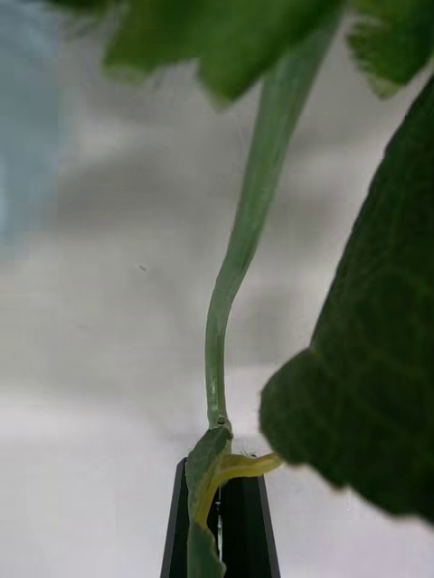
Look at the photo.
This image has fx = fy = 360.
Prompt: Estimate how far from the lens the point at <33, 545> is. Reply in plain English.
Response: The camera is 15.5 cm from the point at <33, 545>.

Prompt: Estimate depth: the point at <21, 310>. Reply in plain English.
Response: Maybe 10.8 cm.

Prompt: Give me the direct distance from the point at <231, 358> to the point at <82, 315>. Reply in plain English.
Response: That's roughly 4.6 cm.

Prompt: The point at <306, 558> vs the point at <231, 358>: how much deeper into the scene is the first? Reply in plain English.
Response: The gap is 2.9 cm.

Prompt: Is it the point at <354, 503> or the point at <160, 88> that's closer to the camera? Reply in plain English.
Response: The point at <160, 88> is closer.

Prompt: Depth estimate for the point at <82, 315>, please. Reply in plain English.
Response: That's 10.5 cm.

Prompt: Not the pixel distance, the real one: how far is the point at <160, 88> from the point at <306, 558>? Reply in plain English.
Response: Roughly 16.2 cm in a straight line.

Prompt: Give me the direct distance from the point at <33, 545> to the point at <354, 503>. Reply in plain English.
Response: About 13.8 cm apart.

